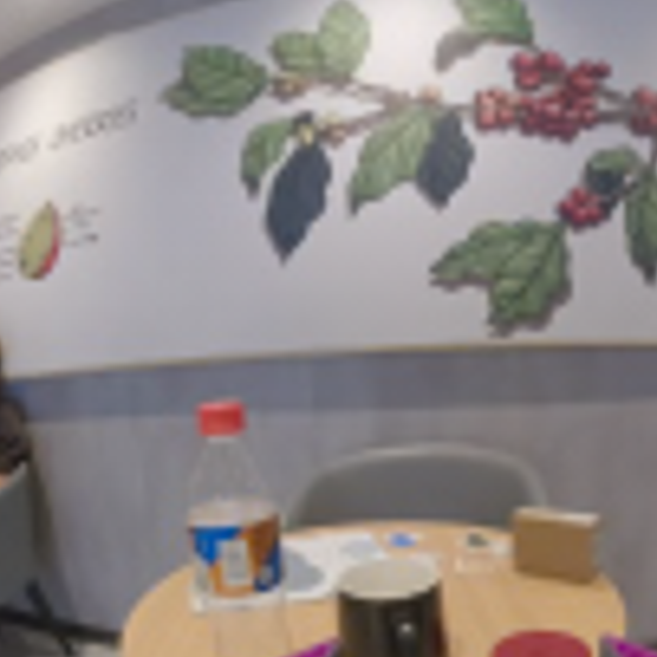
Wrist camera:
Can you tell if the spot at (627, 159) is closer to the camera than the spot at (94, 471)? Answer yes or no.
=> Yes.
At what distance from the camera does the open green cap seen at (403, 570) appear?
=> No open green cap in view.
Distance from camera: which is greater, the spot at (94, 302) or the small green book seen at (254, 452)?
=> Not in view.
Point to a grey chair.
=> (413, 491)
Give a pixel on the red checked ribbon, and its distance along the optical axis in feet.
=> No red checked ribbon in view.
Give the pixel coordinates of a red cap.
=> (224, 419)
Locate the round wooden counter and estimate the distance from the camera (feet).
=> (204, 653), 1.5 feet
